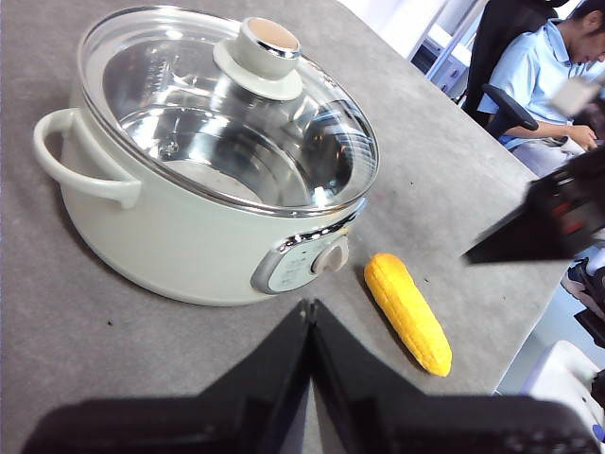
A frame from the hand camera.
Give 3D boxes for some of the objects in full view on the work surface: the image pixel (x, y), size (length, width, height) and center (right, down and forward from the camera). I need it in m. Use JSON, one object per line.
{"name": "yellow toy vegetable", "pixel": [388, 278], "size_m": [0.132, 0.038, 0.031], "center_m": [0.103, 0.090, 0.440]}

